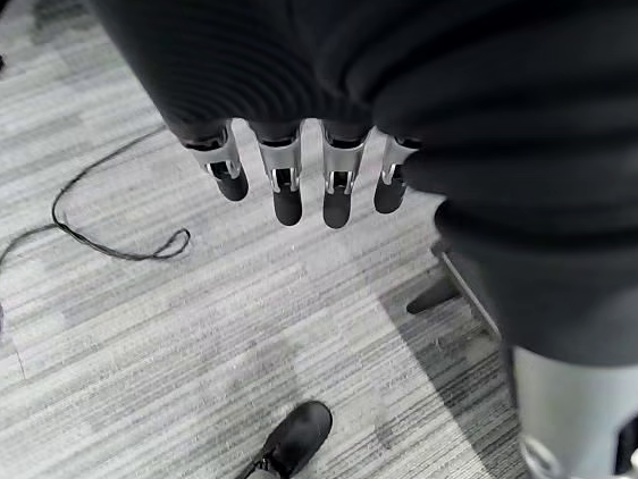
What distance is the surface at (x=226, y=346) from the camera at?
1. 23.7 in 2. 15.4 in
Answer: 1
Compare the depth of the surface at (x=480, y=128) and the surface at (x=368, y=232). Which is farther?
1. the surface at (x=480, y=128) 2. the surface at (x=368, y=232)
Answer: 2
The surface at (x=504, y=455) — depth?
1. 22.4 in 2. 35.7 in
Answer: 1
